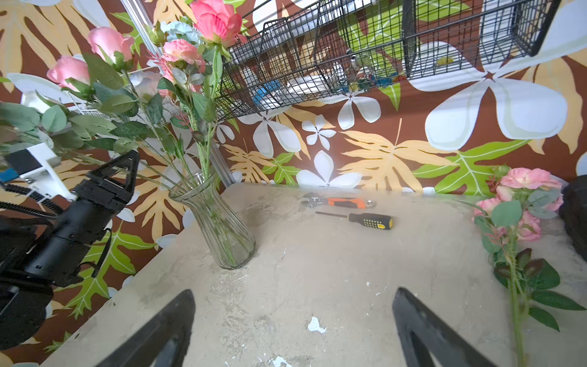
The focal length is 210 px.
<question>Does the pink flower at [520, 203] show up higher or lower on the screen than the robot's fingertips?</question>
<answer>higher</answer>
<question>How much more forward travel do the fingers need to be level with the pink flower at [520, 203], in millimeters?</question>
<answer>210</answer>
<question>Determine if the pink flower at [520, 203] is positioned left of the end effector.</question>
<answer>no</answer>
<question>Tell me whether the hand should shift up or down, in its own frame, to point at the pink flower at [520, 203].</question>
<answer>down</answer>
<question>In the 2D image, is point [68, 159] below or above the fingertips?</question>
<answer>above</answer>
